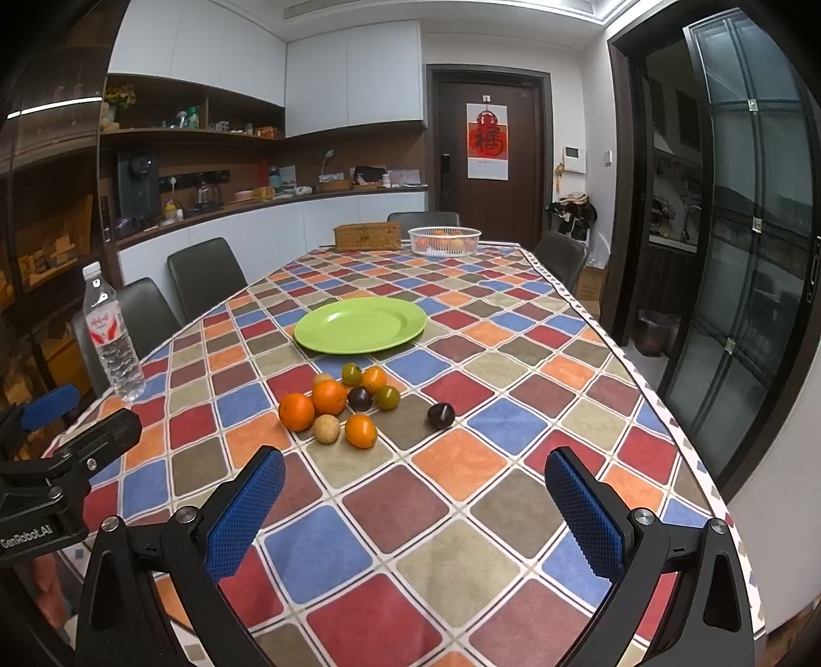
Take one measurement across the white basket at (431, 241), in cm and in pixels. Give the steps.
True span ~ 23.4 cm
Edges: (410, 242), (478, 242)
Span in the image = 478 - 410 = 68 px
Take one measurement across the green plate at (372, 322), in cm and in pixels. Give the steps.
True span ~ 21.7 cm
Edges: (294, 330), (425, 320)
Span in the image = sqrt((425 - 294)**2 + (330 - 320)**2) = 131 px
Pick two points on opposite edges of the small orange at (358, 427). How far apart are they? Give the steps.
True span ~ 3.5 cm
Edges: (352, 415), (368, 447)
Span in the image = sqrt((368 - 352)**2 + (447 - 415)**2) = 36 px
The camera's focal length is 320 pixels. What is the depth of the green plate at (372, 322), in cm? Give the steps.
Depth = focal length * true span / span in the image = 320 * 21.7 / 131 = 53.0 cm
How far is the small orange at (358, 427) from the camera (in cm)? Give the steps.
Depth = focal length * true span / span in the image = 320 * 3.5 / 36 = 31.1 cm
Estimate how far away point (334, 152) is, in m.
2.066
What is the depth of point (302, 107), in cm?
165.6
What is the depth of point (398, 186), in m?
2.139
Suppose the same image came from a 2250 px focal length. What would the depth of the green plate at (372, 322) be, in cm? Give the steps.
Depth = focal length * true span / span in the image = 2250 * 21.7 / 131 = 372.7 cm
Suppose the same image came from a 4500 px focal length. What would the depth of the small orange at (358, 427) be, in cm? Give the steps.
Depth = focal length * true span / span in the image = 4500 * 3.5 / 36 = 437.5 cm
